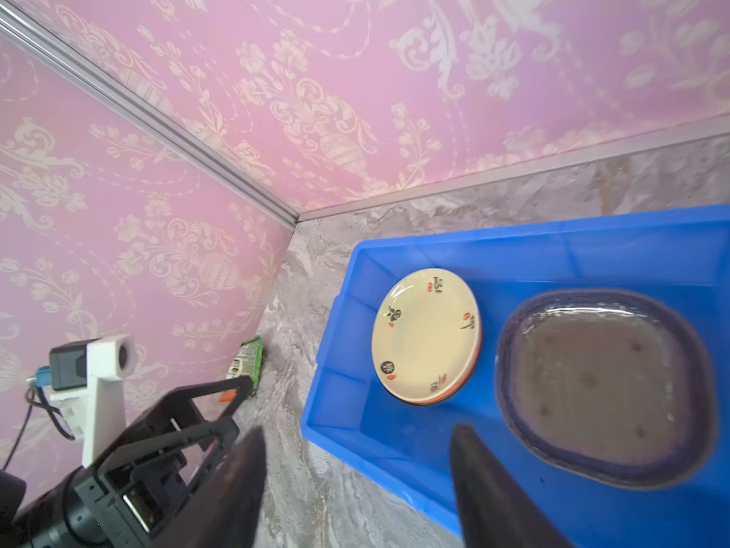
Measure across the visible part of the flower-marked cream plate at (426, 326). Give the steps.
Physical size ~ 15.5 cm
Edges: (426, 269), (426, 404)
Size in the image = 404 - 269 = 135 px
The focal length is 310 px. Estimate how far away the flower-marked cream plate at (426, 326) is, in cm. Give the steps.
Distance = focal length * physical size / size in the image = 310 * 15.5 / 135 = 35.6 cm
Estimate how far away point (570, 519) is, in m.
0.26
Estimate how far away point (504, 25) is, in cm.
30.4
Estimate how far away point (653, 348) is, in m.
0.24
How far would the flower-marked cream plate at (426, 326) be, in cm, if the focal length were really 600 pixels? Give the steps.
Distance = focal length * physical size / size in the image = 600 * 15.5 / 135 = 68.9 cm
